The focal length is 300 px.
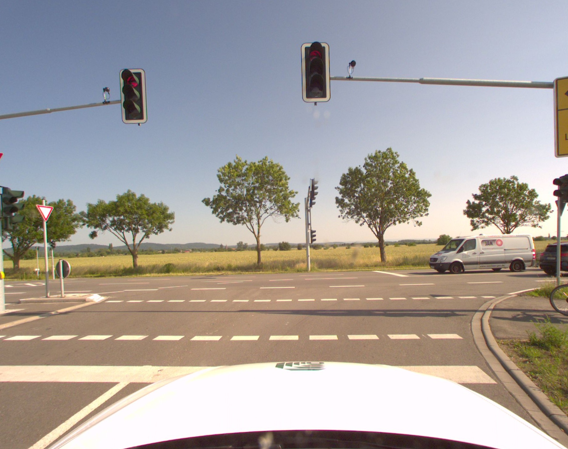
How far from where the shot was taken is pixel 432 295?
30.0 ft

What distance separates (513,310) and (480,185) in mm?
34123

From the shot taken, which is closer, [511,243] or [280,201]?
[511,243]

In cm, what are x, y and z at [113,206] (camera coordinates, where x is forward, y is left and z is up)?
(3382, 1866, 192)

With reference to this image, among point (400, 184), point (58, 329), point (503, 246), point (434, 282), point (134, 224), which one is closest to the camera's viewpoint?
point (58, 329)

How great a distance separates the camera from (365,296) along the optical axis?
9425 millimetres

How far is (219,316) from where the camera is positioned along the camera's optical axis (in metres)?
7.03

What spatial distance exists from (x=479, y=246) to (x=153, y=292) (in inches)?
698

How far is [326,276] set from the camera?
59.3ft

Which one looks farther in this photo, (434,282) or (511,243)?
(511,243)

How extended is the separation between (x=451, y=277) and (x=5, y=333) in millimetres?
16579

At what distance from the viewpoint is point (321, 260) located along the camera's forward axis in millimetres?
37619

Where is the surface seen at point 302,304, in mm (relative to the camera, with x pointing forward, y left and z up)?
(8194, -537, -2218)

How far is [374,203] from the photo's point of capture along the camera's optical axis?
3391 centimetres

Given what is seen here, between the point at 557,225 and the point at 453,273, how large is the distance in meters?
8.72

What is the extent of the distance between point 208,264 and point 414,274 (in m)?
28.1

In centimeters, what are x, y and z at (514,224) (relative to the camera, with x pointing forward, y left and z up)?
(3267, -2599, 0)

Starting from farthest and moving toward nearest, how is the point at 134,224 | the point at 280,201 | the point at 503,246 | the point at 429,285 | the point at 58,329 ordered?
the point at 134,224 → the point at 280,201 → the point at 503,246 → the point at 429,285 → the point at 58,329

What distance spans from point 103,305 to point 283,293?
220 inches

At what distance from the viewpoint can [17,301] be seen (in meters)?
10.6

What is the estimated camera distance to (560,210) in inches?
349

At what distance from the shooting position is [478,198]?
34.0m

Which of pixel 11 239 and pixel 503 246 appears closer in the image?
pixel 503 246
